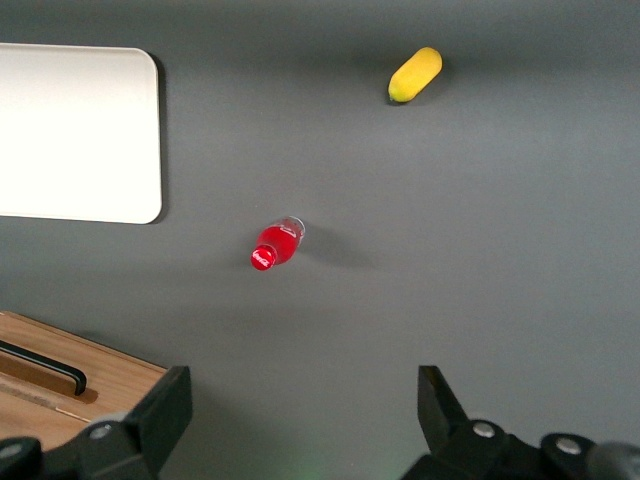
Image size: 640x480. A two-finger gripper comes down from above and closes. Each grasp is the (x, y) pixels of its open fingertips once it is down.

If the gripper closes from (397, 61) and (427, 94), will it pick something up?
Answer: Yes

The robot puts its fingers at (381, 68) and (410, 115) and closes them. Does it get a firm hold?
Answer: Yes

